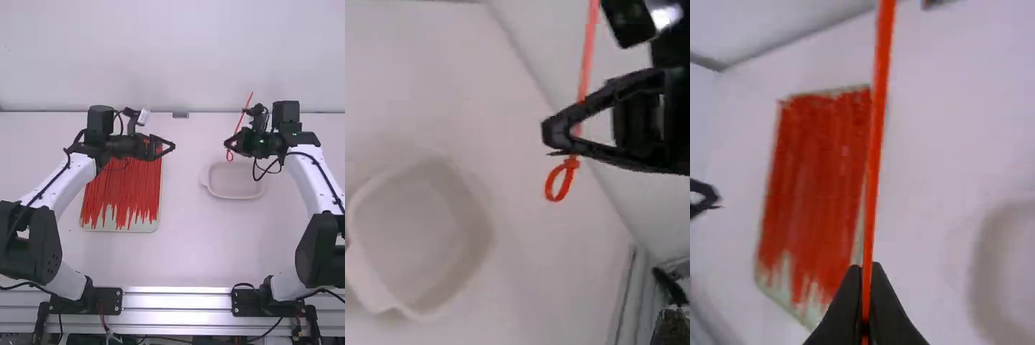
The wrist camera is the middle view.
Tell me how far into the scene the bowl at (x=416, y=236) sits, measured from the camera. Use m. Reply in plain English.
The distance between the lens and the bowl at (x=416, y=236) is 0.419 m.
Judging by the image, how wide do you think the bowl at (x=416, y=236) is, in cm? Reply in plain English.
The bowl at (x=416, y=236) is roughly 14.3 cm across.
